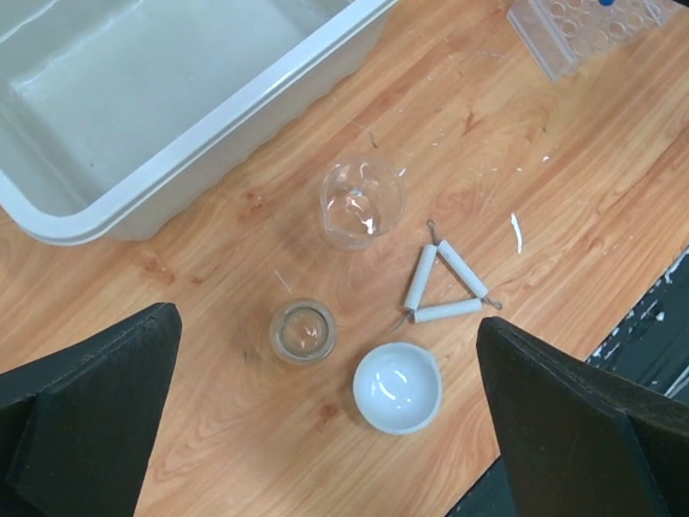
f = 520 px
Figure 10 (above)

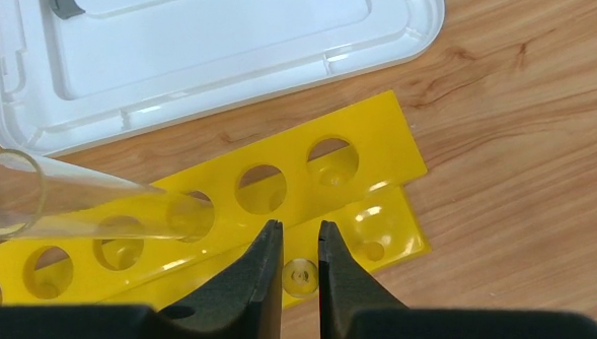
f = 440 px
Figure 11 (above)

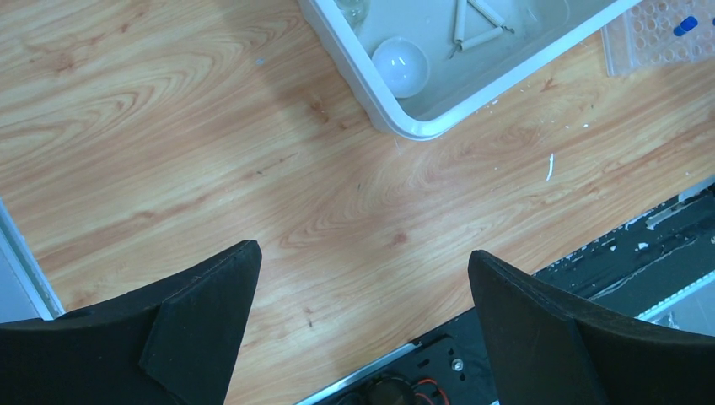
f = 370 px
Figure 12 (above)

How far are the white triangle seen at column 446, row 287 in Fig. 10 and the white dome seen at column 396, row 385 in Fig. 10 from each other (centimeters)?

8.8

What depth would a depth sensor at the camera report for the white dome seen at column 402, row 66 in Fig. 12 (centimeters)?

39.0

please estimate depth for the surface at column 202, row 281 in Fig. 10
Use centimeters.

39.6

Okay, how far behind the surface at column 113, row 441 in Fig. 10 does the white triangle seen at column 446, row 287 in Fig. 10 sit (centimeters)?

31.1

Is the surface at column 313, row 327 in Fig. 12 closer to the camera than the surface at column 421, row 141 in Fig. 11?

No.

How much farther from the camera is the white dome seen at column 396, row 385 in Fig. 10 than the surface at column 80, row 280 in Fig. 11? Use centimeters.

20.3

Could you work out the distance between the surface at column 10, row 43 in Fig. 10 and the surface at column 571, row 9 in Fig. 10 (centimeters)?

46.2

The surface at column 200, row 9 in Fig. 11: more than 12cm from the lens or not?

Yes.

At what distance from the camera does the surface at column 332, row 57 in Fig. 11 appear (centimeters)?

28.1

